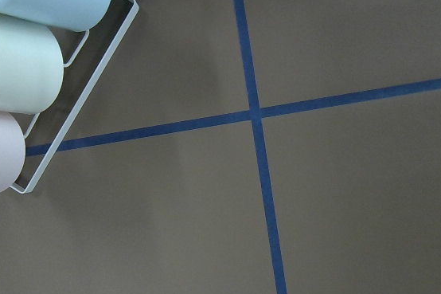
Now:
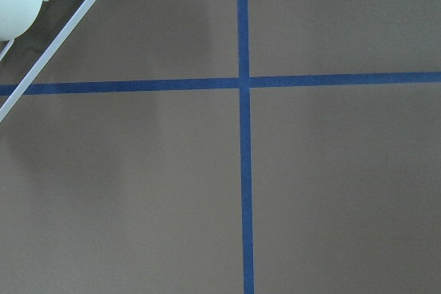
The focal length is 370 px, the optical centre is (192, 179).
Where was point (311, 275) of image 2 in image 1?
[345, 291]
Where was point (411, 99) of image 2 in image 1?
[424, 108]
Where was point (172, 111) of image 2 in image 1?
[191, 150]
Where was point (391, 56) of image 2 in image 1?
[398, 68]
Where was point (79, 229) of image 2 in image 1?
[118, 267]
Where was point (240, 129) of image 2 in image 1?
[256, 158]
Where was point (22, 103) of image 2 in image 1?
[56, 159]
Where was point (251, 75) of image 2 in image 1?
[261, 106]
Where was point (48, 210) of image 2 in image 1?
[89, 253]
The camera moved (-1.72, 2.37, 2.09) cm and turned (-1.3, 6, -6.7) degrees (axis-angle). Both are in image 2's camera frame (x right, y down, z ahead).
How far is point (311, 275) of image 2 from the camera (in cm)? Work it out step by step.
Same point in image 1: (345, 291)
Lens distortion: small
Corrected for the turn = (345, 291) rotated by (1.3, -6, 6.7) degrees = (288, 292)
Disparity in x = 288 - 311 = -23 px
Pixels from centre = 288 - 192 = 96 px
Depth = (focal length * move right - pixels from centre * move ahead) / disparity = (370 * (-1.72) - 96 * 2.09) / (-23) = (-636.4 - 200.64) / (-23) = -837.04 / (-23) = 36.4 cm
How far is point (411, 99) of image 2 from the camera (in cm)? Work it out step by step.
Same point in image 1: (424, 108)
Lens distortion: small
Corrected for the turn = (424, 108) rotated by (1.3, -6, 6.7) degrees = (381, 128)
Disparity in x = 381 - 411 = -30 px
Pixels from centre = 381 - 192 = 189 px
Depth = (focal length * move right - pixels from centre * move ahead) / disparity = (370 * (-1.72) - 189 * 2.09) / (-30) = (-636.4 - 395.01) / (-30) = -1031.41 / (-30) = 34.4 cm
